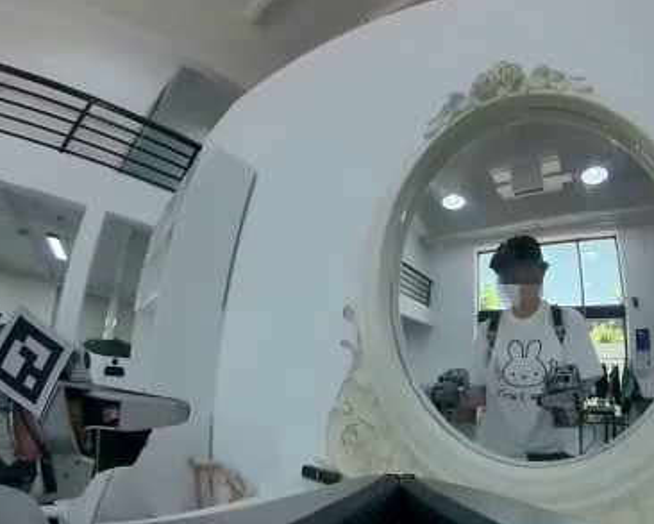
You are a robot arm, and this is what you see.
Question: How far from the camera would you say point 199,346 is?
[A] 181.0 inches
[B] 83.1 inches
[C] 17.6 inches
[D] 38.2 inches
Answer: [D] 38.2 inches

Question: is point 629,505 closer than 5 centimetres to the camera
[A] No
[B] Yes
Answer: [A] No

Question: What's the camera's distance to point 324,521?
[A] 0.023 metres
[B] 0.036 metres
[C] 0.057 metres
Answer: [C] 0.057 metres

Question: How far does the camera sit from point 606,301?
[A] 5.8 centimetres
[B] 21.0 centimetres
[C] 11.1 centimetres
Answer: [B] 21.0 centimetres

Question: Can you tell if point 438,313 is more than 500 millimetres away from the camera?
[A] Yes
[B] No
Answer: [B] No

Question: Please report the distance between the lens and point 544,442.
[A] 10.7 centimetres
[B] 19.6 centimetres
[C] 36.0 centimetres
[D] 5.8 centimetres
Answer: [B] 19.6 centimetres

